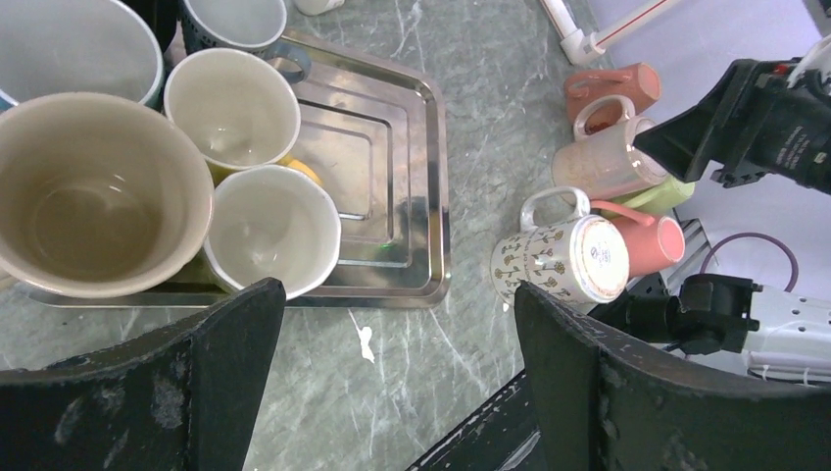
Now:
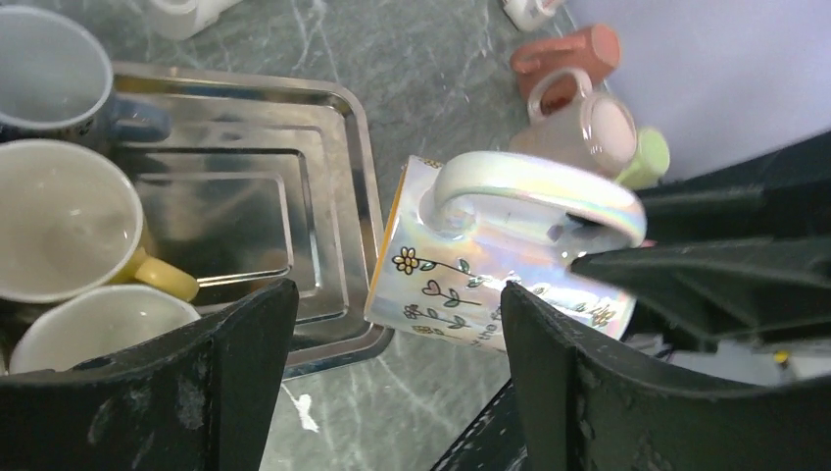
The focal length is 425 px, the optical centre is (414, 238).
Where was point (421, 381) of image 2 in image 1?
[463, 340]
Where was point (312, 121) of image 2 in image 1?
[400, 100]
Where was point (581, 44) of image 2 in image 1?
[628, 77]
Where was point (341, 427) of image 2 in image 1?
[393, 363]
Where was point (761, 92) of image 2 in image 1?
hidden
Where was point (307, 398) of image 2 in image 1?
[368, 331]
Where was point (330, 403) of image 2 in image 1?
[387, 340]
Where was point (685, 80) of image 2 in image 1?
hidden
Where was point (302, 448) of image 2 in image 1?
[359, 374]
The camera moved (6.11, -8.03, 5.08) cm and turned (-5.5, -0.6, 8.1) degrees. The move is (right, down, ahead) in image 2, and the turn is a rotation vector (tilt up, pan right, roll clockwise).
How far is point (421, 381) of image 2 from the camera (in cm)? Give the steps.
Same point in image 1: (463, 340)
Lens distortion: small
Without the rotation = (463, 340) rotated by (5.5, 0.6, -8.1) degrees = (477, 290)
Disparity in y = 290 - 381 = -91 px
Pixels from centre = 290 - 238 = 52 px
Depth = (focal length × move down - pixels from centre × move ahead) / disparity = (425 × (-8.03) - 52 × 5.08) / (-91) = (-3412.75 - 264.16) / (-91) = -3676.91 / (-91) = 40.4 cm
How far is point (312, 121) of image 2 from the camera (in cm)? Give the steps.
Same point in image 1: (400, 100)
Lens distortion: small
Without the rotation = (400, 100) rotated by (5.5, 0.6, -8.1) degrees = (381, 57)
Disparity in x = 381 - 312 = 69 px
Pixels from centre = 381 - 414 = -33 px
Depth = (focal length × move right - pixels from centre × move ahead) / disparity = (425 × 6.11 - (-33) × 5.08) / 69 = (2596.75 - (-167.64)) / 69 = 2764.39 / 69 = 40.1 cm
